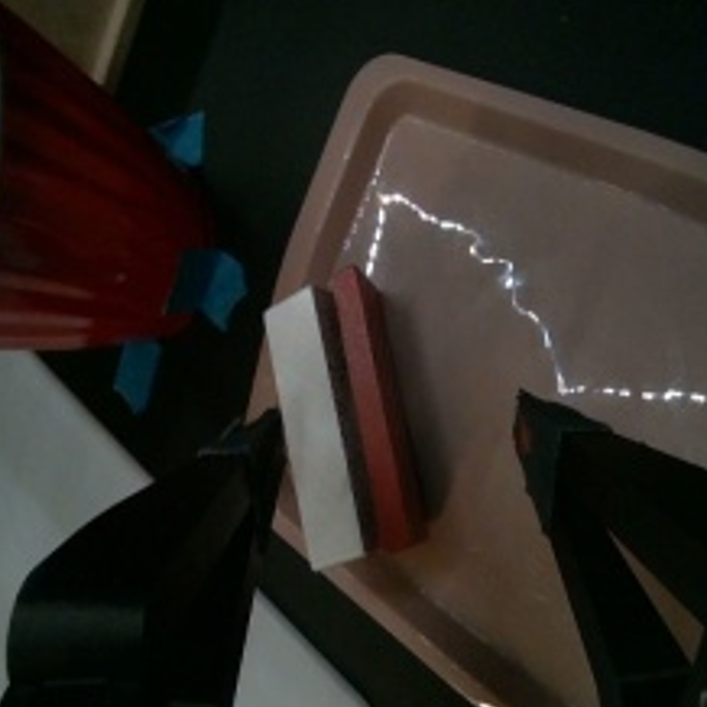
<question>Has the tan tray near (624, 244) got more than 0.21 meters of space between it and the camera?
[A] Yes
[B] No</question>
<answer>B</answer>
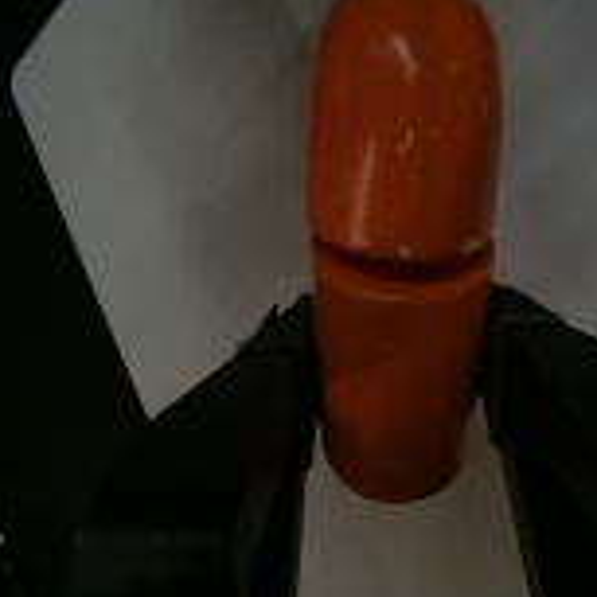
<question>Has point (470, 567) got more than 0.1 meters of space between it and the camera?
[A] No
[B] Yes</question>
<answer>B</answer>
